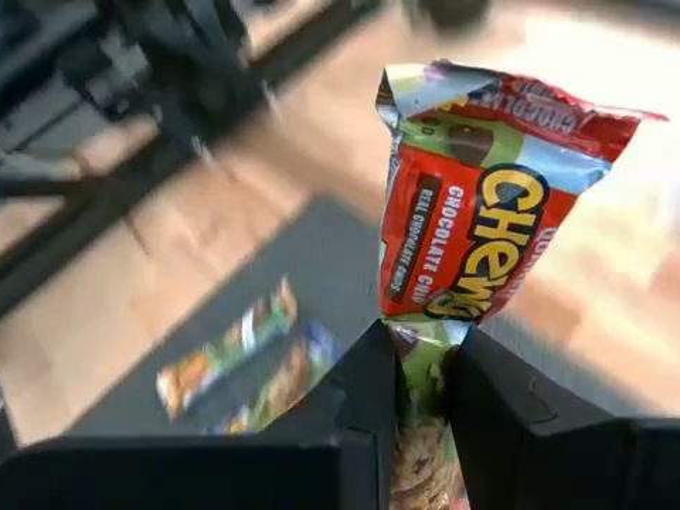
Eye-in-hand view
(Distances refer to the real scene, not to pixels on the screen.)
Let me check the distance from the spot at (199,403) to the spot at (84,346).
16.3 centimeters
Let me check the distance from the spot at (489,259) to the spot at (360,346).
2.9 centimeters
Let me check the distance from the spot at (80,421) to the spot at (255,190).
27.3 centimeters
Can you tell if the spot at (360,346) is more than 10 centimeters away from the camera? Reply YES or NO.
NO
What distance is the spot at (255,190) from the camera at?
50.9 centimeters
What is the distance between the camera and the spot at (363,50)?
58.6 centimeters
